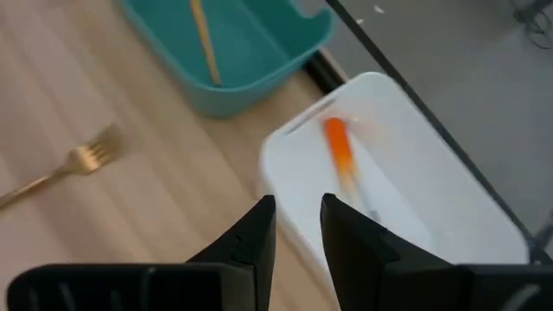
What lateral offset separates the white bin at (406, 173) from the gripper's fingertips?
Answer:
For the white bin at (406, 173): 4.5 inches right.
Distance the end effector must still advance to draw even with the orange-handled utensil at (340, 155)?
Answer:
About 6.7 inches, forward only.
Shift the hand to face the teal bin at (251, 52): how much over and up or down?
Answer:
You'd go 1.4 inches left and 2.2 inches up.
Looking at this photo, what's the depth of the teal bin at (251, 52)?
Answer:
Around 11.7 inches.
How far does the hand need to go straight ahead to be even with the white bin at (406, 173)?
Answer:
Still 5.8 inches.
Which way, and how far, should the hand shift sideways to be centered on the orange-handled utensil at (340, 155)?
Answer:
Around 2.2 inches right.
